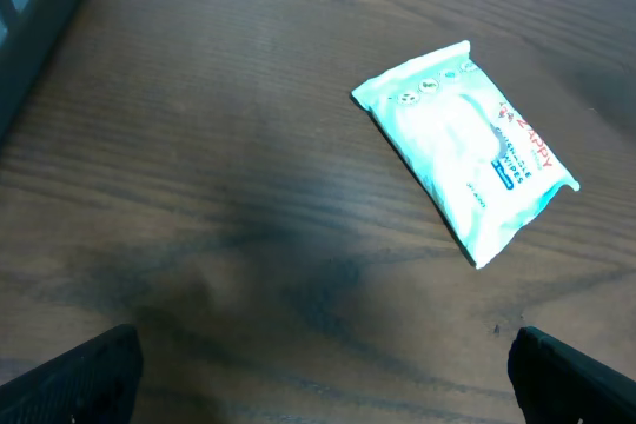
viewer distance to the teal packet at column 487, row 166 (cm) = 20
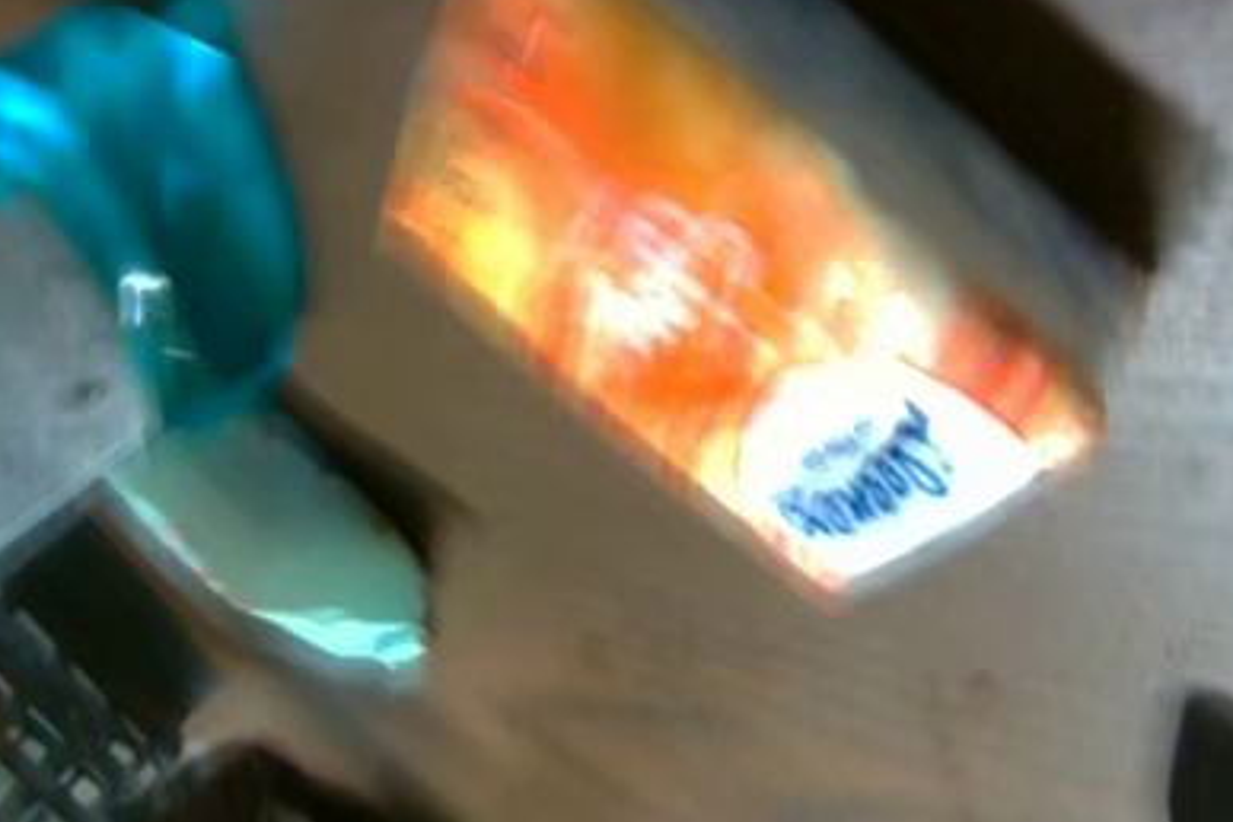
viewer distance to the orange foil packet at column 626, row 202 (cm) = 10
